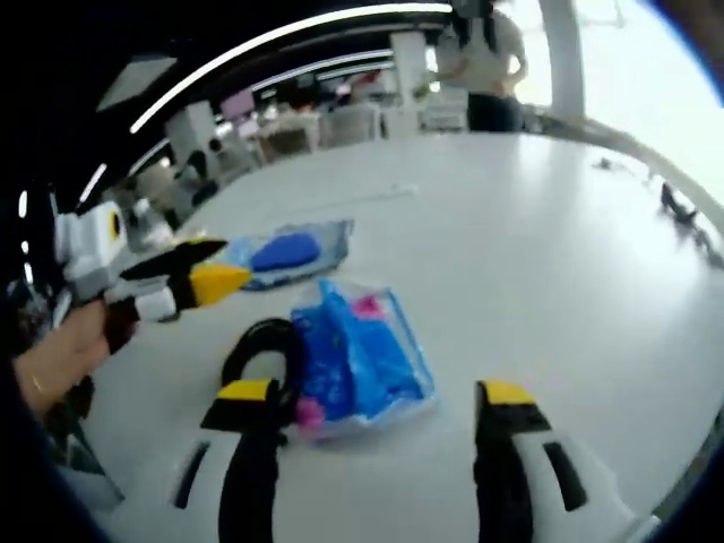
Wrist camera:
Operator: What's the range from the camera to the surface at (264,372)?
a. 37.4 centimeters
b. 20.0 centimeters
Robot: b.
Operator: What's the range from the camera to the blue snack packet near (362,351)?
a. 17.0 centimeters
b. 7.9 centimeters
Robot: a.
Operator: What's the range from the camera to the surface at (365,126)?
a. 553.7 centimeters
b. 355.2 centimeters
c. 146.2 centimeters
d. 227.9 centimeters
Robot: c.
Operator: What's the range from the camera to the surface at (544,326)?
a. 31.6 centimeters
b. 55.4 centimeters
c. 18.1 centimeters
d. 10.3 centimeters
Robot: c.
